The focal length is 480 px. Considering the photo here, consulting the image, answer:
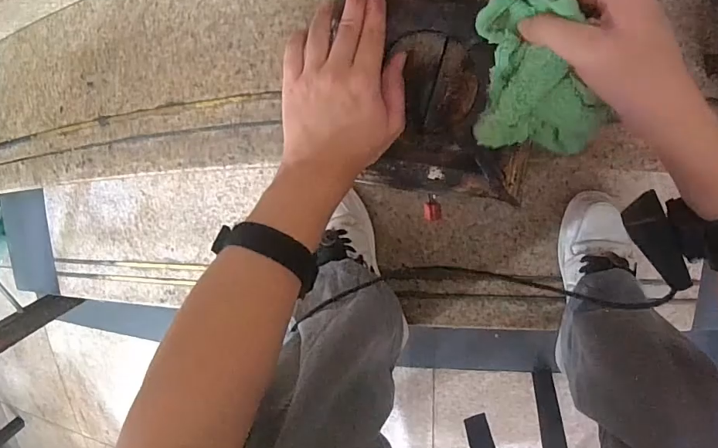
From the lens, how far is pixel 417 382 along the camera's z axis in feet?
3.096

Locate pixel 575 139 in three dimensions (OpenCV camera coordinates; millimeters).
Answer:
(146, -60, 299)

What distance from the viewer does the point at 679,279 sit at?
27.2cm

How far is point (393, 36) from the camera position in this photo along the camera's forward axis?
15.63 inches

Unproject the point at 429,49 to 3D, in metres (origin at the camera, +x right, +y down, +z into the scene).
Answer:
(0.059, -0.156, 0.398)

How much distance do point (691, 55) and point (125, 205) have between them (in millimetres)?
884

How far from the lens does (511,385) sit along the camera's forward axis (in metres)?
0.886

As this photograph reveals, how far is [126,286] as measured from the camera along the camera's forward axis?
2.744ft

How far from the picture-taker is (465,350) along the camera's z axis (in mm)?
891

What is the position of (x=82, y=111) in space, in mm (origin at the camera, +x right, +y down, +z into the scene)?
(-399, -165, 584)

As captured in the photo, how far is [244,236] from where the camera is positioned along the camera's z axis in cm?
33.5

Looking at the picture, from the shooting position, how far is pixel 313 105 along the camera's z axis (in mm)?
354

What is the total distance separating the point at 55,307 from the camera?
3.148 ft

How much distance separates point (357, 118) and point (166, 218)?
0.545m

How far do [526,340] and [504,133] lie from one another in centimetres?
65.1
